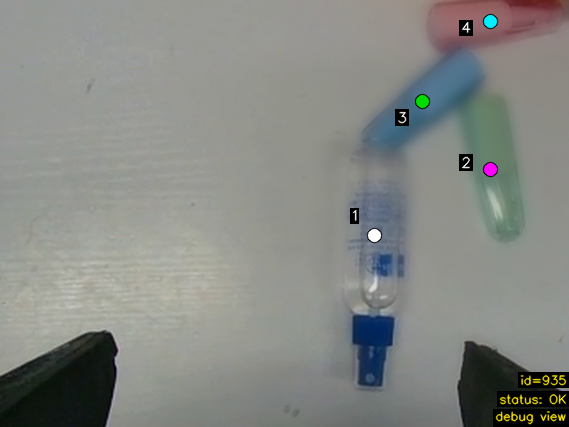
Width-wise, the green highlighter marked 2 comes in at 2.7cm.
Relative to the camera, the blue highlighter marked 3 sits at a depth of 36.2cm.
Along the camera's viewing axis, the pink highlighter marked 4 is 37.2cm out.
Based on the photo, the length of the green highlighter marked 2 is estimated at 8.5cm.
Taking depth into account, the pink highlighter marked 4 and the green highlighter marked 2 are 8.9cm apart.
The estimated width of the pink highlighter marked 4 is 2.5cm.
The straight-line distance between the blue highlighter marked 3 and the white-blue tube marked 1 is 8.8cm.
